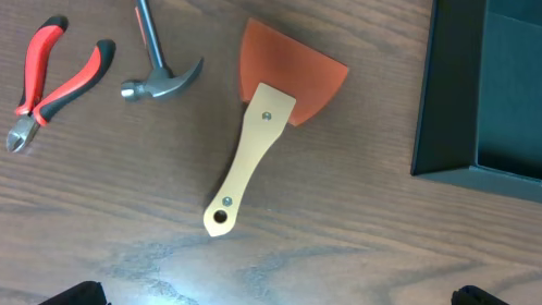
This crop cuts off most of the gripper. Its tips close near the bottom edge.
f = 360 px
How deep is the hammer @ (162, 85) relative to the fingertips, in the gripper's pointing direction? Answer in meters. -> approx. 0.212 meters
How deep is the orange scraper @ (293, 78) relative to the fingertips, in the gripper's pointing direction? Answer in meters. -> approx. 0.236 meters
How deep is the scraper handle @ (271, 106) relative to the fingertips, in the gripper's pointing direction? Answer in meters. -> approx. 0.213 meters
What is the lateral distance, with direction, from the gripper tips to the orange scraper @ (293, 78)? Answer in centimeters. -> right: 1.1 centimeters
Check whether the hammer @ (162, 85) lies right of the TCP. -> no
